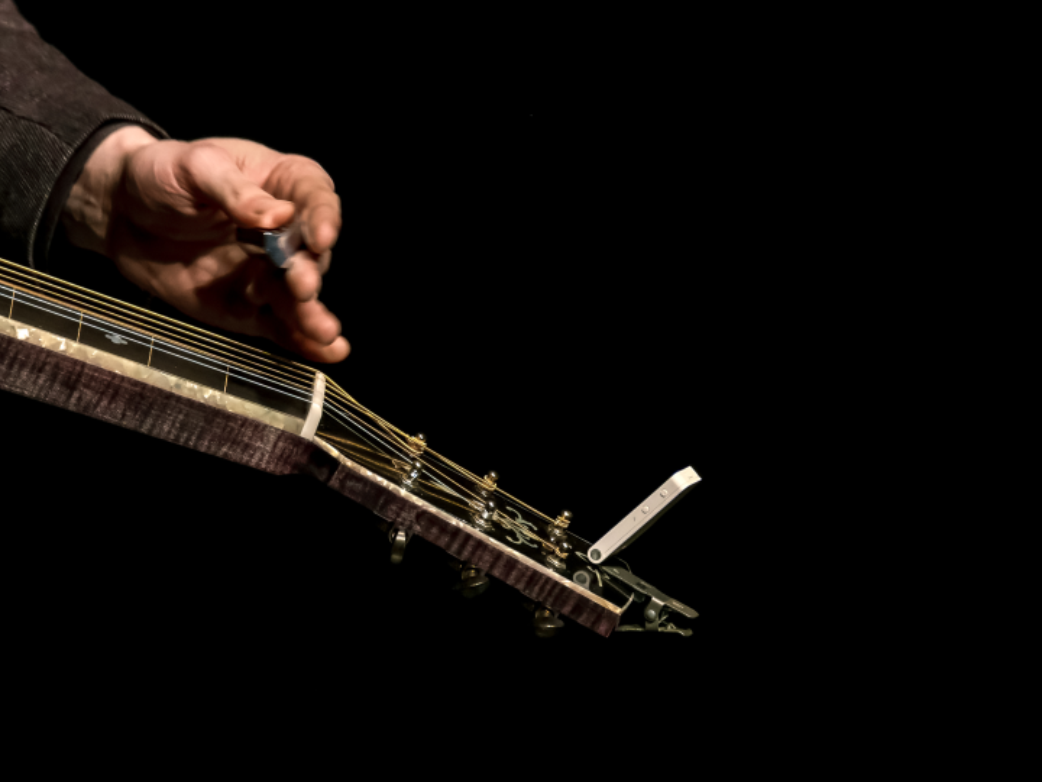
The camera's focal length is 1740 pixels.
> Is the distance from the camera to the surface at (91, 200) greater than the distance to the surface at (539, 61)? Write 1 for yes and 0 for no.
0
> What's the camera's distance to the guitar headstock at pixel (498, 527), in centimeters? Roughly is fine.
77
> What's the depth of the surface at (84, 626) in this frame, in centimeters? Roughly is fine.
101
